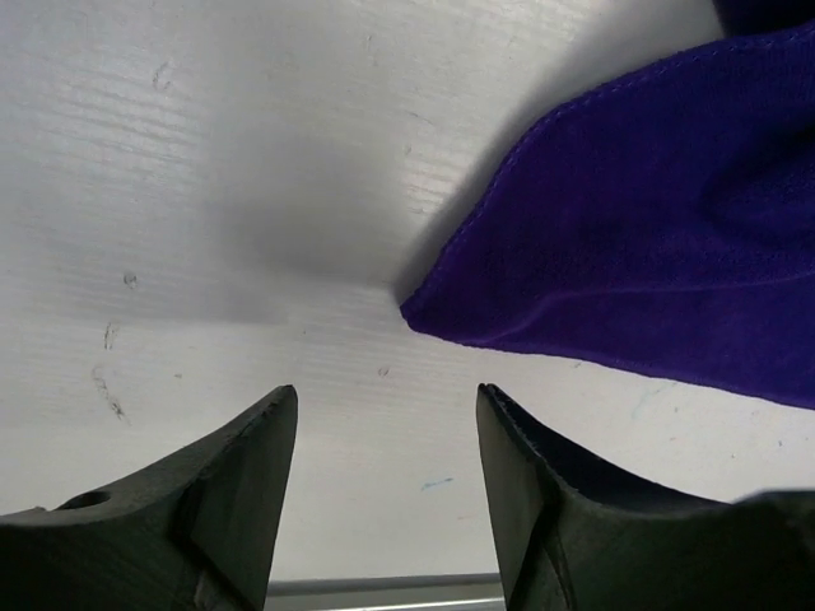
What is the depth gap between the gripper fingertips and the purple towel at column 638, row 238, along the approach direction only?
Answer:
About 5.5 cm.
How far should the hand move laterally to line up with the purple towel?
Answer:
8.8 cm to the right.
